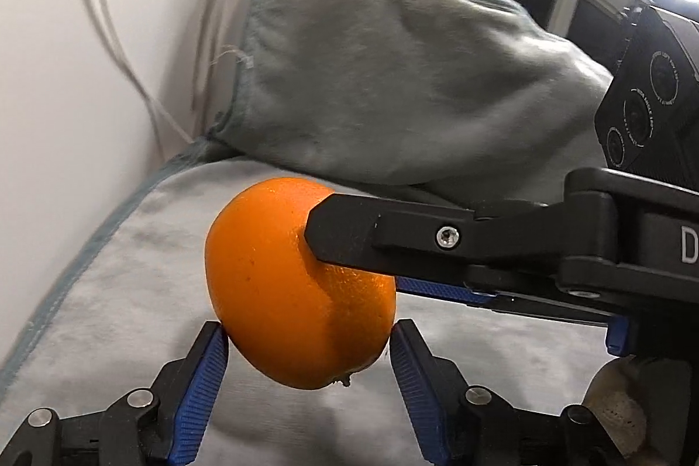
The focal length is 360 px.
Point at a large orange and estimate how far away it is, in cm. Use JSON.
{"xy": [308, 321], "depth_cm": 9.7}
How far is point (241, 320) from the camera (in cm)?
10.4
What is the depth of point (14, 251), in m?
0.137
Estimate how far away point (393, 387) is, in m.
0.181
